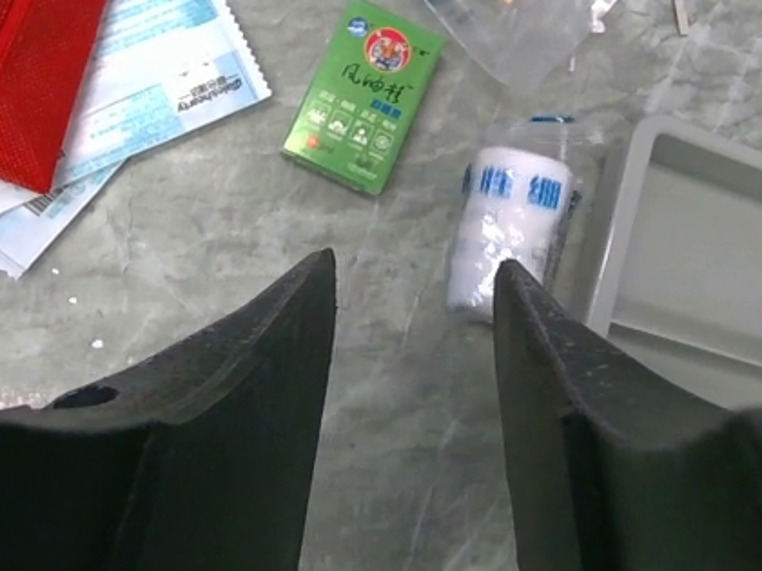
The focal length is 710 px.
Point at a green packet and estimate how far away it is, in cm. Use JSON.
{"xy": [358, 111], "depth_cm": 23.2}
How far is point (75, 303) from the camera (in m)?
0.221
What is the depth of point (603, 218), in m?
0.247
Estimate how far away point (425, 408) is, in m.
0.247
